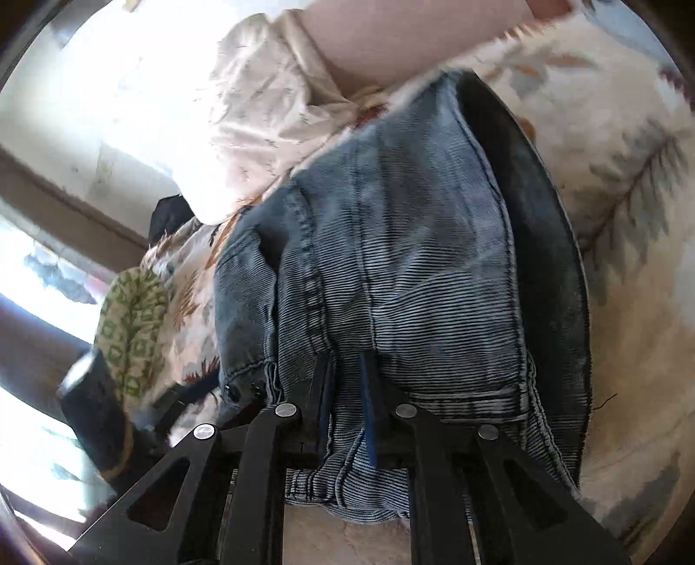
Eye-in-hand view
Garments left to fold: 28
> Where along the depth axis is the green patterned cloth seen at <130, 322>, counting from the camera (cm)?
It's about 47.9 cm away.
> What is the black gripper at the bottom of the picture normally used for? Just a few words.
Grasping and moving objects
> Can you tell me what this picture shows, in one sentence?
A black gripper is reaching toward a piece of denim clothing lying on fabric with a leaf pattern, with other cloths nearby.
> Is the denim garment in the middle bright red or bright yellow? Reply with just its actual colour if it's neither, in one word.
Blue
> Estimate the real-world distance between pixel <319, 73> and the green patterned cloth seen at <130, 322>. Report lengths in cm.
Close to 63.7 cm.
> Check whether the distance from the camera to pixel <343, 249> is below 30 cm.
Yes.
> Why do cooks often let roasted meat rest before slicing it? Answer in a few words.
To keep it juicy
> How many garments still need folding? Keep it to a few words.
28 garments
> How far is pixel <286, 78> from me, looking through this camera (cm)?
28.9 cm from the camera.
